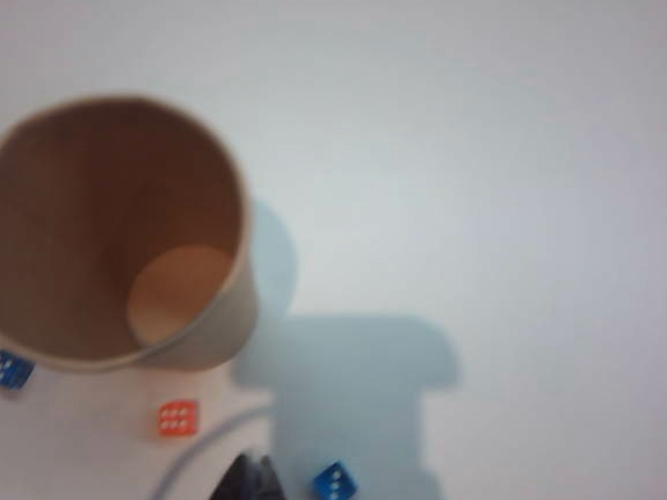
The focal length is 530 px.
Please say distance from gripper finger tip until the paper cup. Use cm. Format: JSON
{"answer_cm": 11.8}
